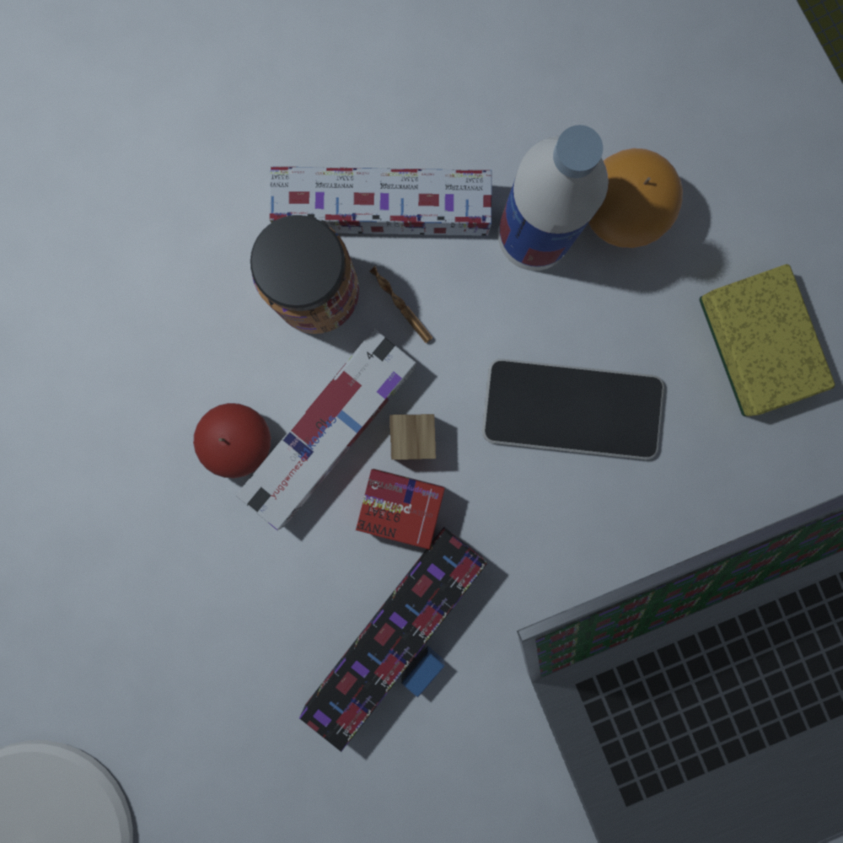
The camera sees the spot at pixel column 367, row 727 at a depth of 66.6 cm.
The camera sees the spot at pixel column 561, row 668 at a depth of 64.6 cm.
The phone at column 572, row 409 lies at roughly 67.0 cm from the camera.
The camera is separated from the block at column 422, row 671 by 64.7 cm.
